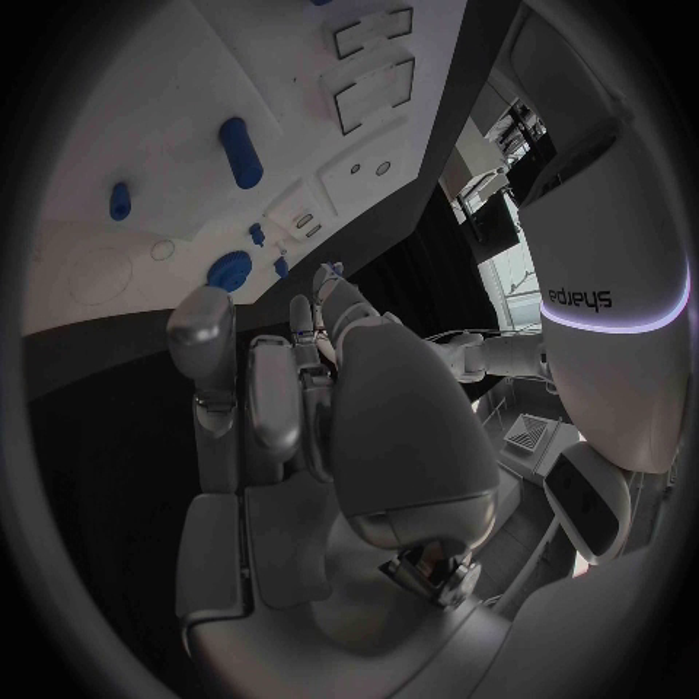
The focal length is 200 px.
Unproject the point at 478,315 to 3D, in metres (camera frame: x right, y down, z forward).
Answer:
(1.069, -0.211, 1.336)

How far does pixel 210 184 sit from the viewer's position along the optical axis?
0.324 feet

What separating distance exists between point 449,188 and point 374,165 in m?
1.589

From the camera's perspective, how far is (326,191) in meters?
0.201

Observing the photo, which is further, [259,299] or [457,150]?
[457,150]

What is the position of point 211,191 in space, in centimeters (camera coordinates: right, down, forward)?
(-9.7, -9.2, 10.5)

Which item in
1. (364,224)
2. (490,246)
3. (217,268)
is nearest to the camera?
(217,268)

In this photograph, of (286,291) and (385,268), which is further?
(385,268)

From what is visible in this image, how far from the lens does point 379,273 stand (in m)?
1.442

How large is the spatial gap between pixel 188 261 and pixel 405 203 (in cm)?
42.5

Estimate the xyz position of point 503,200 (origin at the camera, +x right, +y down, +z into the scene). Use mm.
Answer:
(1146, -858, 977)

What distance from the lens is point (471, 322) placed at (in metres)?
1.358

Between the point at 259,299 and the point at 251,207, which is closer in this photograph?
the point at 251,207

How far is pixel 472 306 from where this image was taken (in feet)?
4.402

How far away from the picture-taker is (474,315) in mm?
1348

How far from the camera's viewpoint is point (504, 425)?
94.88 inches

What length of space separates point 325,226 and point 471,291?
1.484 meters

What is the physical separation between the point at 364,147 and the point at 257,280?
0.786 feet

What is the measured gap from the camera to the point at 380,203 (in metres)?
0.327

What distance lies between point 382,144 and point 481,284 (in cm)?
154.7

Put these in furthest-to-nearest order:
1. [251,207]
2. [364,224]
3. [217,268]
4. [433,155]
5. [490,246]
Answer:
[490,246]
[364,224]
[433,155]
[217,268]
[251,207]

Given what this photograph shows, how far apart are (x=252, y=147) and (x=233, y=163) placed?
0.013m

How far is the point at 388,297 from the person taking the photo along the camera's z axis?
144.5 cm
